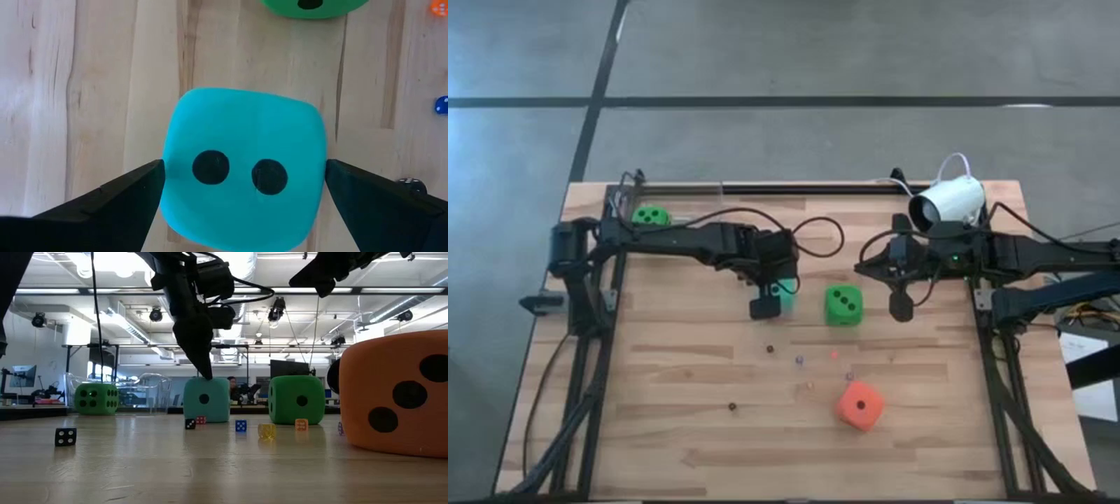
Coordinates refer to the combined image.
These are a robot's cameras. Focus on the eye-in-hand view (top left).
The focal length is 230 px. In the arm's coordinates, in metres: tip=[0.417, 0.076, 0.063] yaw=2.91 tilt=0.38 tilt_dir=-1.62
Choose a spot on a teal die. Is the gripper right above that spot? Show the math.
Teal die: pixel (244, 119)
Where the gripper would land: (247, 167)
Error right in the image ≈ -0.001 m
Error up in the image ≈ 0.022 m
Image right, in the arm's axes = (cos(yaw), sin(yaw)) = (cos(2.91), sin(2.91)) = (-0.973, 0.230)
Image up, in the arm's axes = (-sin(yaw), cos(yaw)) = (-0.230, -0.973)
Move = error right × image right + error up × image up = -0.001 × (-0.973, 0.230) + 0.022 × (-0.230, -0.973) = (-0.004, -0.022) m
New position = tip + move = (0.417, 0.076) + (-0.004, -0.022) = (0.413, 0.054) m
Length of the move = √((-0.004)² + (-0.022)²) = 0.022 m
Lined up (within 0.02 m)? 0.022 ≥ 0.02, so no
